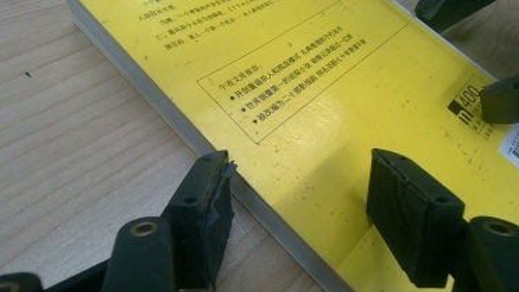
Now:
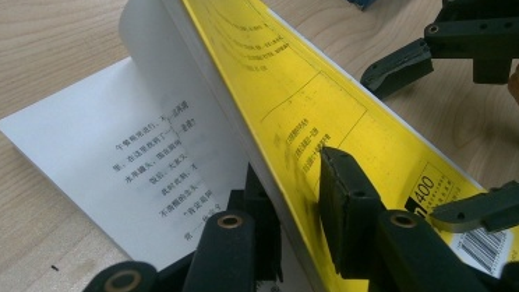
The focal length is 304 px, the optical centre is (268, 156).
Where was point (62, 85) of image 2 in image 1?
out of view
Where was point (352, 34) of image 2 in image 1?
out of view
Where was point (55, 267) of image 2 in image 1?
[28, 76]
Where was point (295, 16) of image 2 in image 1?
out of view
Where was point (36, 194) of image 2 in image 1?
[26, 22]
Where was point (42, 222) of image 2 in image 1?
[26, 43]
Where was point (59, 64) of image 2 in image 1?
out of view
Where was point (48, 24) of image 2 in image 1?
out of view
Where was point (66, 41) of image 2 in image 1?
out of view
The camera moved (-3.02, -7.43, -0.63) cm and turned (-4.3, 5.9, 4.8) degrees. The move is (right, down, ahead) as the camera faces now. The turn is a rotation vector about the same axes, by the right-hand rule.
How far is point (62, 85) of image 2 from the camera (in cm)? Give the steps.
Match in image 1: out of view, so can't triangulate
Depth ≈ 14.5 cm
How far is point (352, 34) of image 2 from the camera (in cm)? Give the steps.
Match in image 1: out of view, so can't triangulate
Depth ≈ 21.8 cm
